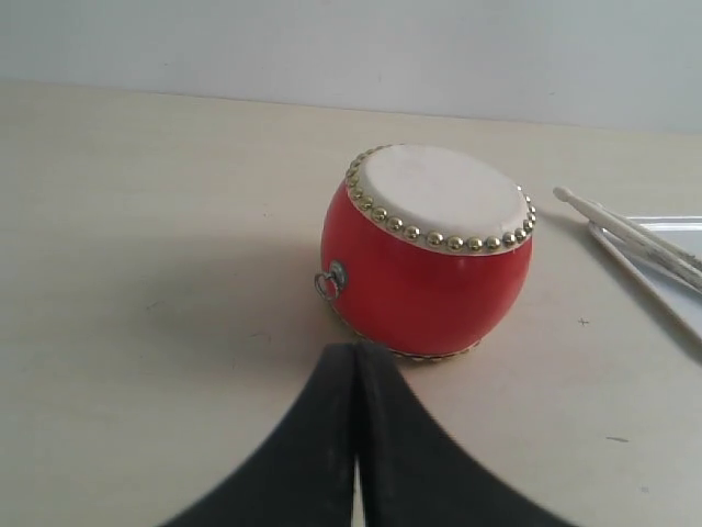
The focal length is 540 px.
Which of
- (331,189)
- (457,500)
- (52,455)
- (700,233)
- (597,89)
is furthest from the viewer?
(597,89)

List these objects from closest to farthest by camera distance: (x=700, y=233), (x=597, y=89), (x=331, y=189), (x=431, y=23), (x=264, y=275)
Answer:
(x=264, y=275)
(x=331, y=189)
(x=700, y=233)
(x=431, y=23)
(x=597, y=89)

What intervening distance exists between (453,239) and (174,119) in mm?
398

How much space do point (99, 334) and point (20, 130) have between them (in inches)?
11.15

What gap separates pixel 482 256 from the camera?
0.984 ft

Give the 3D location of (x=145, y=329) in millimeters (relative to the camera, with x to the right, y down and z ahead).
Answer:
(-128, 57, 340)

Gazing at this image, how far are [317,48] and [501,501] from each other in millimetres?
631

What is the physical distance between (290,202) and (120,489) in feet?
0.916

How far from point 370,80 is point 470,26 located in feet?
0.444

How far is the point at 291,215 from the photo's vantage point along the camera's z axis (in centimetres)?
47.1

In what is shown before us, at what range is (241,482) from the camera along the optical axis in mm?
67

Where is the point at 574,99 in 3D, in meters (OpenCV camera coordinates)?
(0.313, -0.193, 0.756)

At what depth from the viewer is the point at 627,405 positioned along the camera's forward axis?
35.7 cm

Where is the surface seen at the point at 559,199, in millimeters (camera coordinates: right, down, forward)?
(215, -40, 552)

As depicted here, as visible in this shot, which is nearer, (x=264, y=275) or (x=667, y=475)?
(x=667, y=475)

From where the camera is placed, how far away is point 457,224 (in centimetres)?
30.1

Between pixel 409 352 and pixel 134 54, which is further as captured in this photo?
pixel 134 54

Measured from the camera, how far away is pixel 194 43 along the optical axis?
60.6 centimetres

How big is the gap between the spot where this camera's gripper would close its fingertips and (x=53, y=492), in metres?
0.212

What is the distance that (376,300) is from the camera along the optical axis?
1.048ft

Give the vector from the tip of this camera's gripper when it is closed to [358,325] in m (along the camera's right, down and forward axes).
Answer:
(0.004, 0.024, 0.225)

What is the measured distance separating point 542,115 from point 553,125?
0.021m

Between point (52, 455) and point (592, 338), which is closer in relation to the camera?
point (52, 455)

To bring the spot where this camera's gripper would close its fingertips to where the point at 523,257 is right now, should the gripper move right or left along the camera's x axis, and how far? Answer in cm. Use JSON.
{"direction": "right", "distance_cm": 10.3}

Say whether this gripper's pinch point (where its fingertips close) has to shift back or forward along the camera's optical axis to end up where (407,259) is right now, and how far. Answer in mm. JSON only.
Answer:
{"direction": "forward", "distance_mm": 181}

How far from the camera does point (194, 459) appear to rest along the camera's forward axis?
278mm

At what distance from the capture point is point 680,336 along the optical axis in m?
0.425
